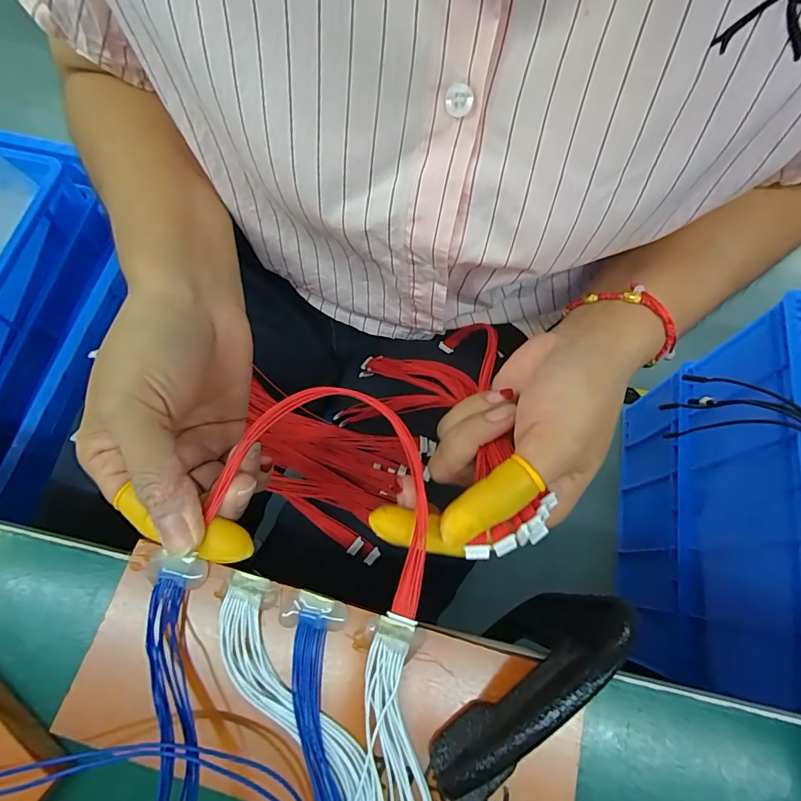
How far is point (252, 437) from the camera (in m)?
0.196
